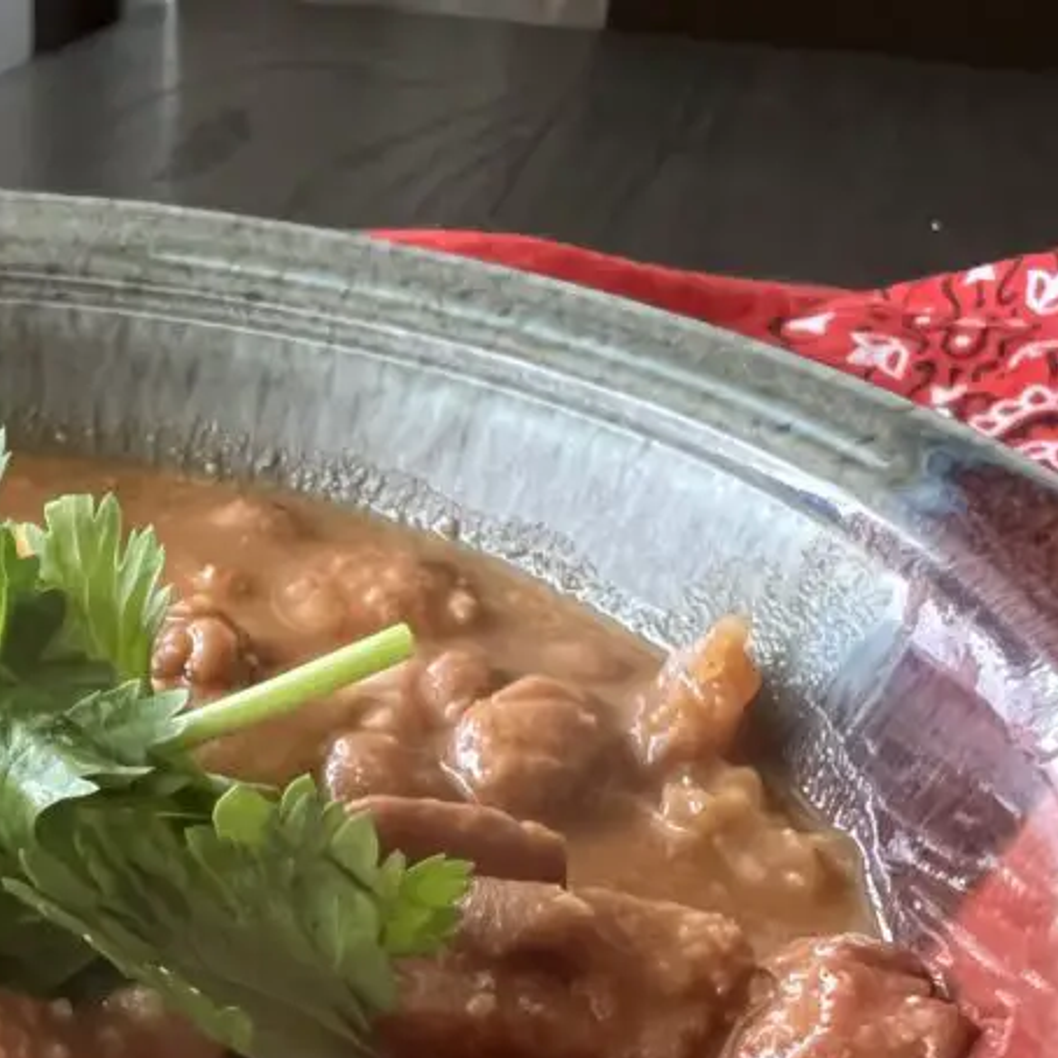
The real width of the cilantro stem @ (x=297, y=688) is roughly 0.2 centimetres.
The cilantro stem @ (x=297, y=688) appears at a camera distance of 21.0 centimetres.
